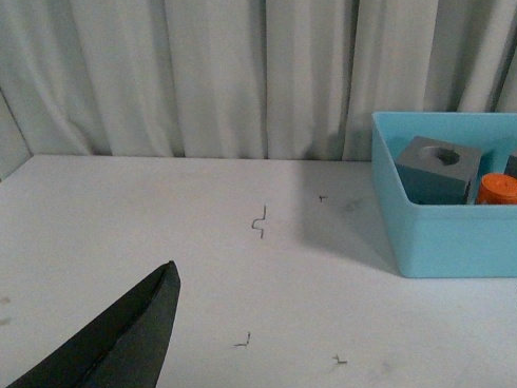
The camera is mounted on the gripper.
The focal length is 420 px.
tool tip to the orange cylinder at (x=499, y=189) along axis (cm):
32.1
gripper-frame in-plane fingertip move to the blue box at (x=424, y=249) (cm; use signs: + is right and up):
[11.5, -20.8]
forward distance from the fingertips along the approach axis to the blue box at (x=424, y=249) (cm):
25.9
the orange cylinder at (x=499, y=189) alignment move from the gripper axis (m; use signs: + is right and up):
[0.210, -0.174]
